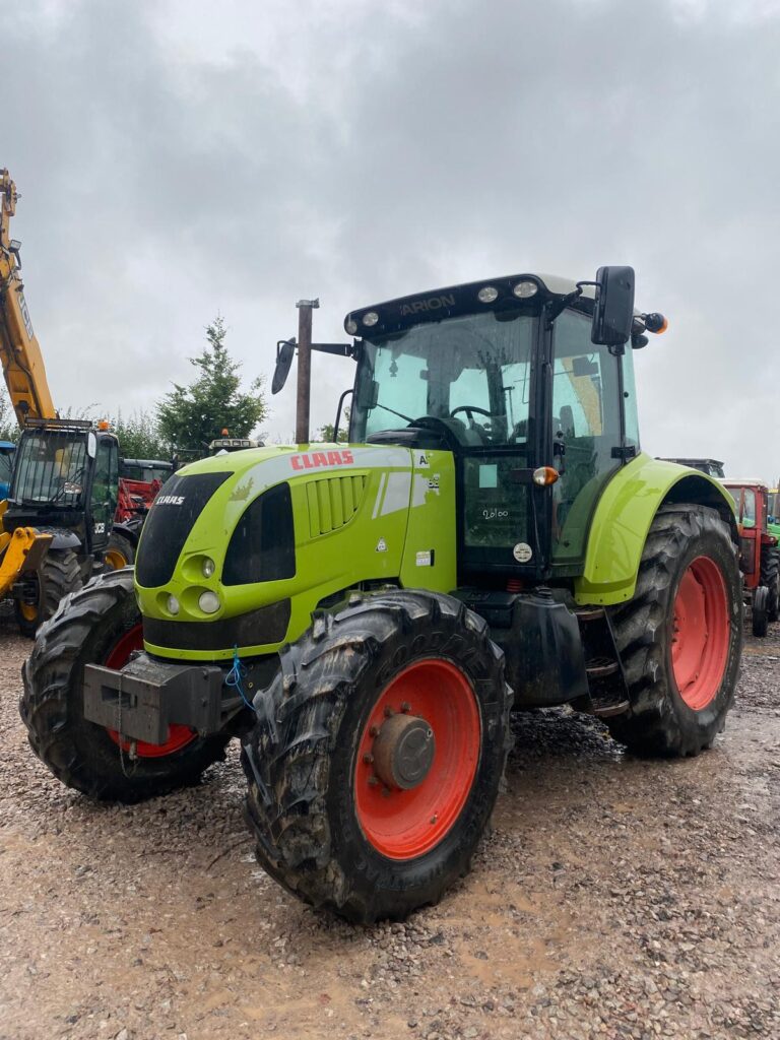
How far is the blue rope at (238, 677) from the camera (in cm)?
314.6
